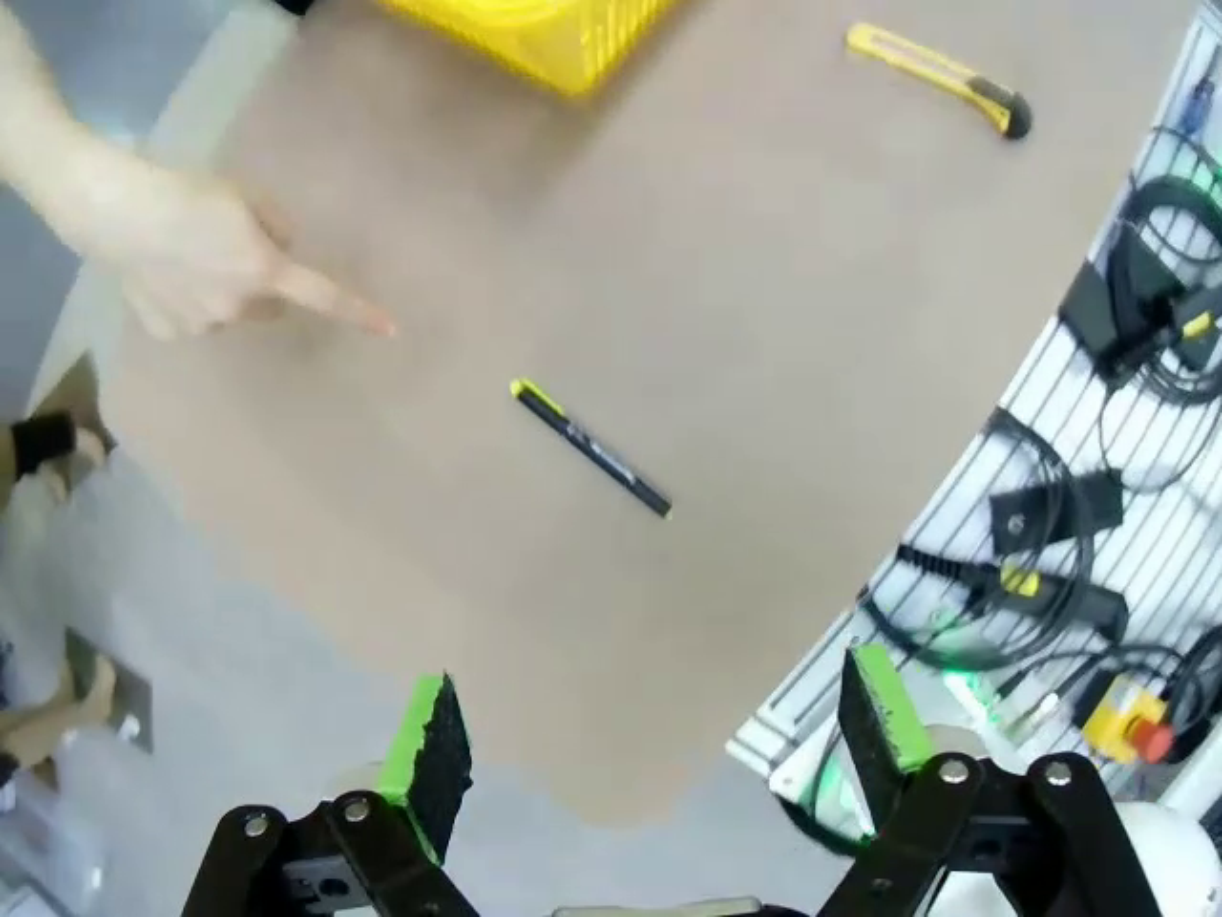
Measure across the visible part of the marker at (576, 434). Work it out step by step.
Actual size ≈ 13.2 cm
Opposite edges: (513, 381), (669, 513)
Size in the image = sqrt((669 - 513)^2 + (513 - 381)^2) = 204 px
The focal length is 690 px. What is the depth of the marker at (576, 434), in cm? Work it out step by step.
Depth = focal length * actual size / size in the image = 690 * 13.2 / 204 = 44.6 cm
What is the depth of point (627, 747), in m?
0.472
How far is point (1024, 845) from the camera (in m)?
0.079
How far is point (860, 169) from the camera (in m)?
0.408
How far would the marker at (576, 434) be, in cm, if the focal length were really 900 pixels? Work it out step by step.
Depth = focal length * actual size / size in the image = 900 * 13.2 / 204 = 58.2 cm
